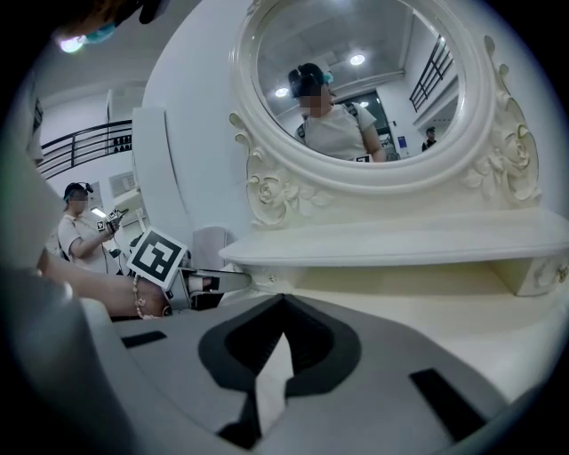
what depth is the spot at (374, 198) at
20.1 cm
I'd like the distance from the camera to the spot at (396, 275).
18.4 cm
What's the depth of the spot at (355, 198) in this frame?
22.1 cm
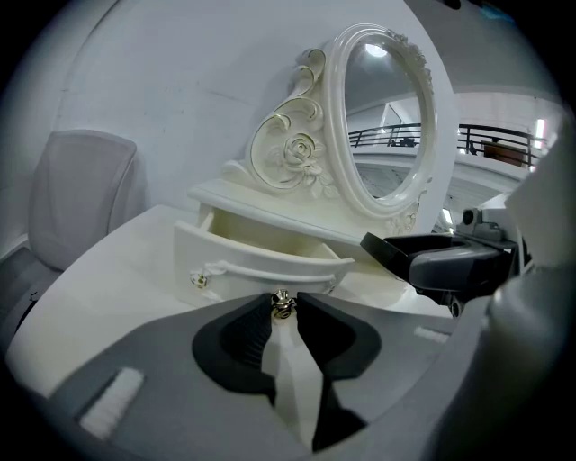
what depth is the spot at (305, 170) at
25.6 cm
I'd like the distance from the camera to the spot at (278, 190).
25.6 cm
What's the depth of the spot at (246, 164) in this frame?
22.0 cm
